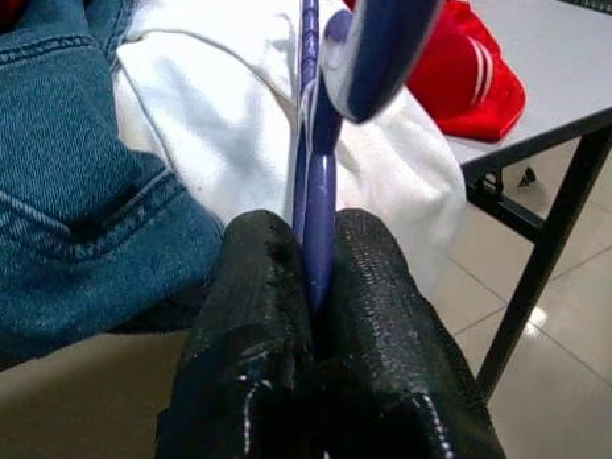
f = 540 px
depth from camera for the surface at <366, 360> 61 millimeters
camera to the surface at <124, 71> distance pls 227 millimeters
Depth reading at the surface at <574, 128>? 368 millimeters
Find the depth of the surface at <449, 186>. 287 millimeters
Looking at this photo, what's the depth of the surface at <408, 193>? 266 millimeters
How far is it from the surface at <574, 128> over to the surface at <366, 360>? 362 millimeters
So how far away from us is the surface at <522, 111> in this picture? 363 millimeters
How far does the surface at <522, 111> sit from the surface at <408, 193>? 149 millimeters
